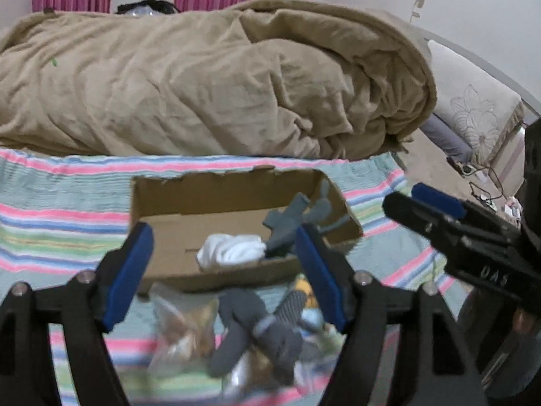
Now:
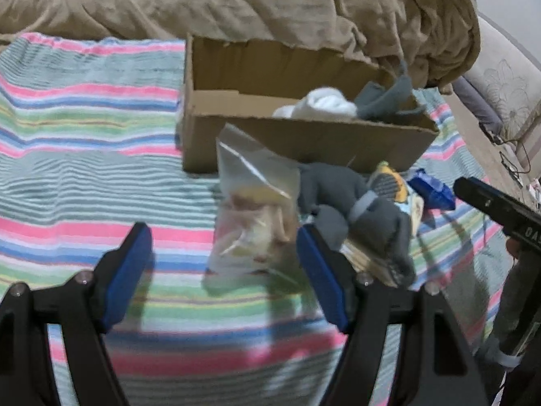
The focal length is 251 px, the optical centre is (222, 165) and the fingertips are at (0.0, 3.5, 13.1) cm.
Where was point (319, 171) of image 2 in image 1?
[232, 299]
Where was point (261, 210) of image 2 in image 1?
[186, 332]
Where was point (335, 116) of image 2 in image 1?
[239, 265]
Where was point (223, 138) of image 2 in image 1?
[154, 291]
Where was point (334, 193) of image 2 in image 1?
[242, 317]
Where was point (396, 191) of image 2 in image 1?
[304, 304]
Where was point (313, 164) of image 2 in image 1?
[229, 291]
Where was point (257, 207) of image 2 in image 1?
[183, 331]
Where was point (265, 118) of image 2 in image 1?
[181, 276]
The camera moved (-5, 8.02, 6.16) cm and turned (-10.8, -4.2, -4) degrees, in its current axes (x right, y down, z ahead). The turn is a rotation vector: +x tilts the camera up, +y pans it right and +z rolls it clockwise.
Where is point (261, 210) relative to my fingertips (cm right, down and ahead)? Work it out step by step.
In image 1: (186, 332)
Lens distortion: too large to triangulate
Depth ≈ 14.0 cm
Right of the camera ≈ 2.3 cm
Down from the camera ≈ 2.6 cm
Offset = (right, down, depth) - fingertips = (2.3, 2.6, 14.0) - (0.0, 3.5, 13.1) = (2.3, -0.9, 0.9) cm
Between the fingers? maybe
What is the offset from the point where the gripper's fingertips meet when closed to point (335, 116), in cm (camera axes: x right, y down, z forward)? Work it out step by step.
In image 1: (239, 265)
Lens distortion: too large to triangulate
Depth ≈ 15.9 cm
Right of the camera ≈ 7.9 cm
Down from the camera ≈ -3.4 cm
Offset = (right, down, depth) - fingertips = (7.9, -3.4, 15.9) - (0.0, 3.5, 13.1) = (7.9, -6.9, 2.8) cm
Between the fingers? no
